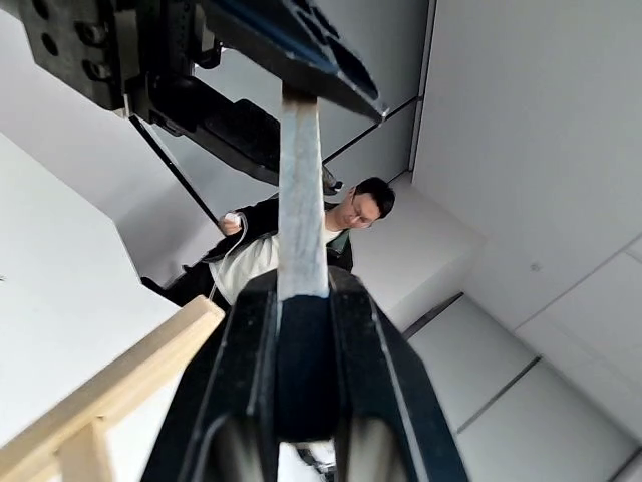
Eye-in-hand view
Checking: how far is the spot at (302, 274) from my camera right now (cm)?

8.0 centimetres.

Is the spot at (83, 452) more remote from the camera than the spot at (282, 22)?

Yes.

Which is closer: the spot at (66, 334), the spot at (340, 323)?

The spot at (340, 323).

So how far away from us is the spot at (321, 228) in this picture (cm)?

8.8 centimetres.

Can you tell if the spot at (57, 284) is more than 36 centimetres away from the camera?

Yes.

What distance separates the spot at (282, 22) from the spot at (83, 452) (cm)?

22.9 centimetres.

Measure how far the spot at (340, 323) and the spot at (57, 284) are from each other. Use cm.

55.0 centimetres.

